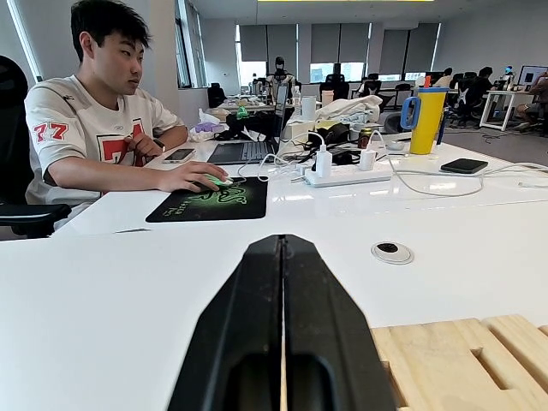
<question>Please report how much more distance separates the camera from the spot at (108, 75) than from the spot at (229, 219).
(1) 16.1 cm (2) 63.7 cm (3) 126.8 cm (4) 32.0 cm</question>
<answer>4</answer>
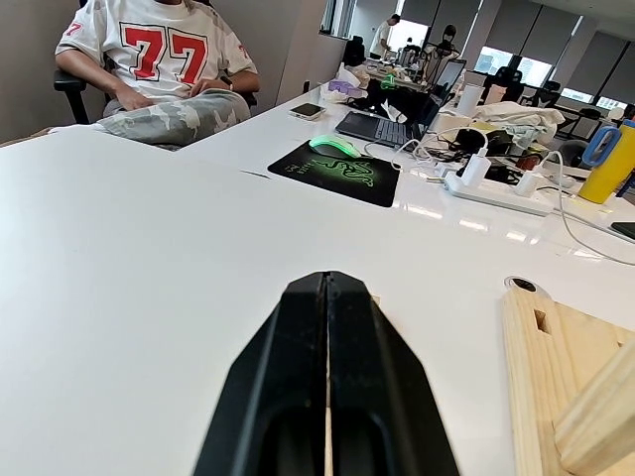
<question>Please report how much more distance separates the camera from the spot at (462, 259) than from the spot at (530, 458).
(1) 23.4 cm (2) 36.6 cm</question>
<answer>1</answer>
